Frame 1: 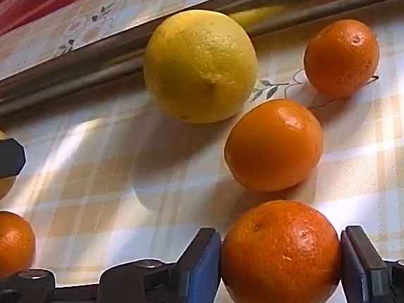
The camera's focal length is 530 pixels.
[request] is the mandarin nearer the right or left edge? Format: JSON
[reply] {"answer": "right"}
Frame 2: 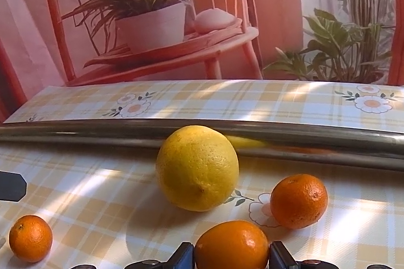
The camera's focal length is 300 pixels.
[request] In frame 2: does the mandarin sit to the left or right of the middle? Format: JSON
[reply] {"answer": "left"}
